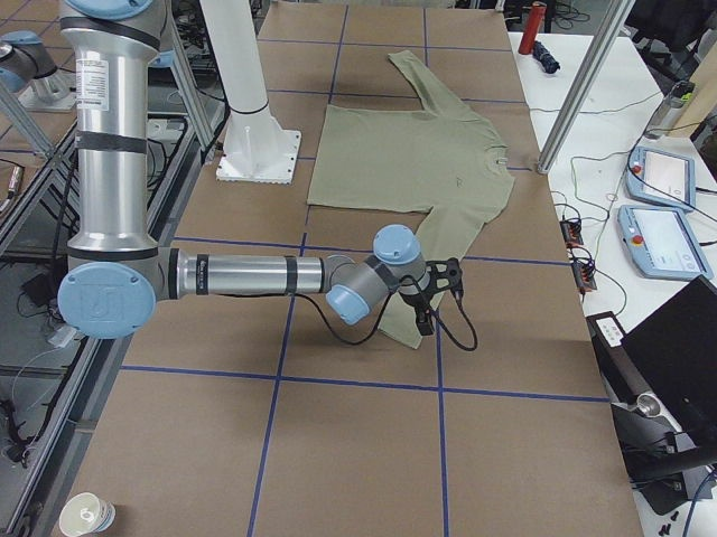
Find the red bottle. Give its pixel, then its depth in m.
(536, 18), 1.943 m
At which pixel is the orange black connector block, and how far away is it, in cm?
(573, 234), 137.6 cm
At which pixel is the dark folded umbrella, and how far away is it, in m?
(549, 64), 1.970 m
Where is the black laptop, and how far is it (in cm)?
(674, 350), 86.6 cm
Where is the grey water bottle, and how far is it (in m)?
(678, 100), 1.572 m
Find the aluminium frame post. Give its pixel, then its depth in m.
(613, 20), 1.014 m
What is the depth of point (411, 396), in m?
0.997
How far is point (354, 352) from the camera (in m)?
1.060
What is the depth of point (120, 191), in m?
0.569
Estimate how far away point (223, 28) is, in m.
1.060
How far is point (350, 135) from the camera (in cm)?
155.4
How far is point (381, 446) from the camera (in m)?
0.932
